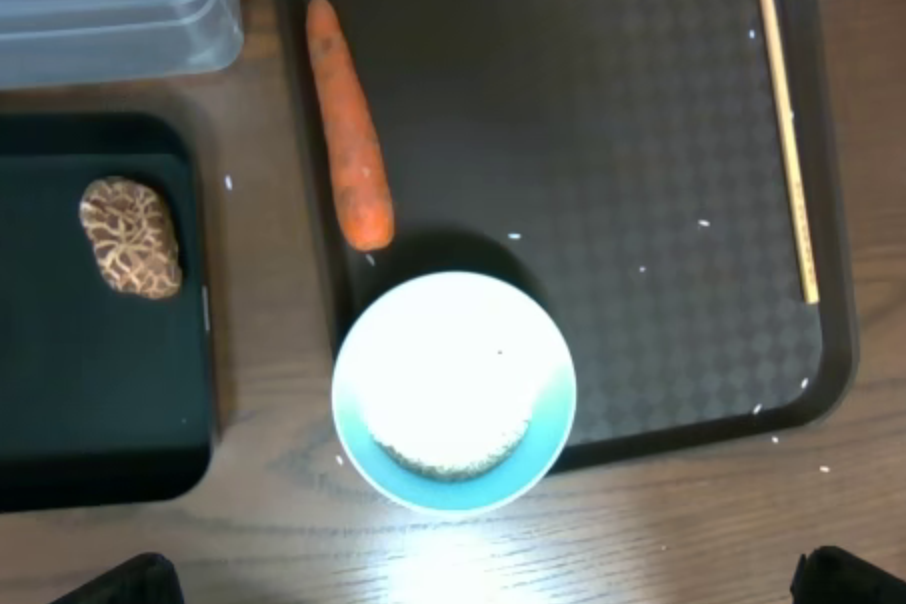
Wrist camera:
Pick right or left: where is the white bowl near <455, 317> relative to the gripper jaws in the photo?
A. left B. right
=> A
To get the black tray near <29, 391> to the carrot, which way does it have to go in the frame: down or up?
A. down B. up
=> B
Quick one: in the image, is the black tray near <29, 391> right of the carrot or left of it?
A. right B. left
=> B
